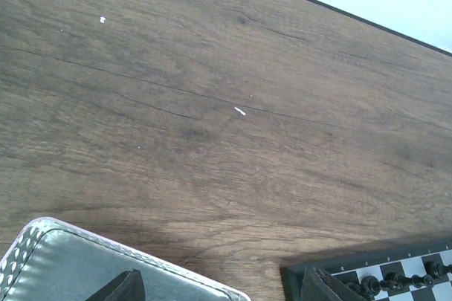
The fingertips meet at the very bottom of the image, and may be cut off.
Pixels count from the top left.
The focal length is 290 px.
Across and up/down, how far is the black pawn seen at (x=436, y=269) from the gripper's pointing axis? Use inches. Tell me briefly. It's 9.4 inches right and 6.0 inches down.
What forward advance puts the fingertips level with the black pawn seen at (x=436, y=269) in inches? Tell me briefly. Roughly 7.0 inches ahead of the tips.
